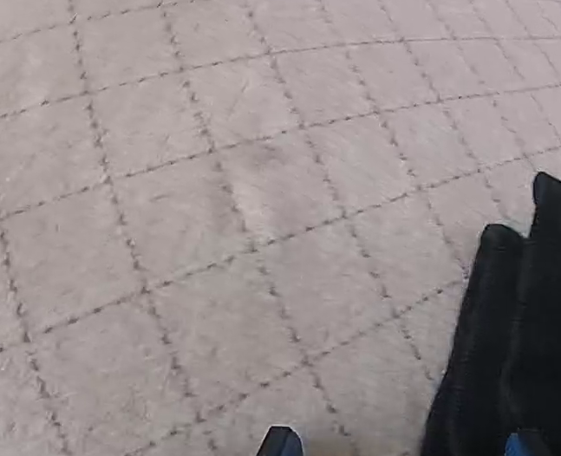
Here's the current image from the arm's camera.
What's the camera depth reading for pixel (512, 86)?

24.9 cm

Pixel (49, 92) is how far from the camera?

16.7 cm

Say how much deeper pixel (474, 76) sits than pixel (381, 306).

7.7 cm

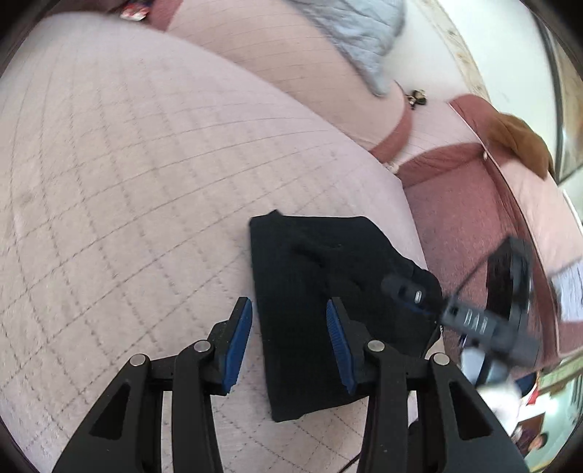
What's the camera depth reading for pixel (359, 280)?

23.6 cm

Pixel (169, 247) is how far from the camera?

15.8 cm

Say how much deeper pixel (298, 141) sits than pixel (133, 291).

21.4 cm

